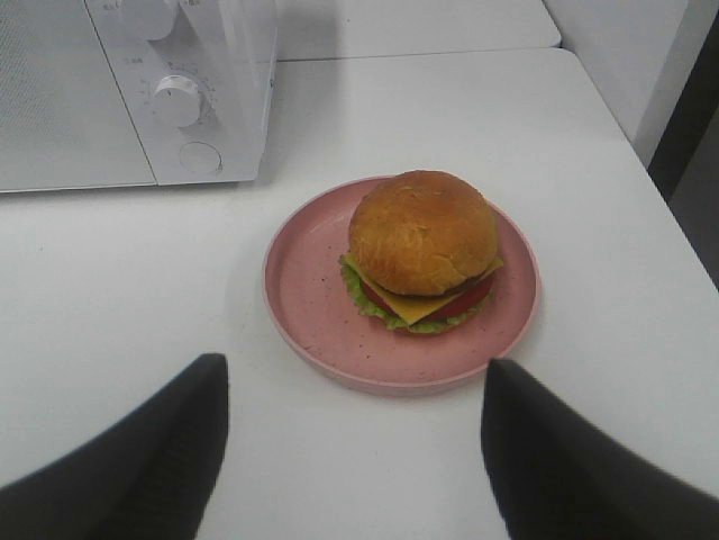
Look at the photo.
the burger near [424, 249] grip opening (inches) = 4
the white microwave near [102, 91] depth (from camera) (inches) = 17
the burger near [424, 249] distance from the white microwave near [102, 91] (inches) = 11
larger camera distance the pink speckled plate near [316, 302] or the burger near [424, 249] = pink speckled plate
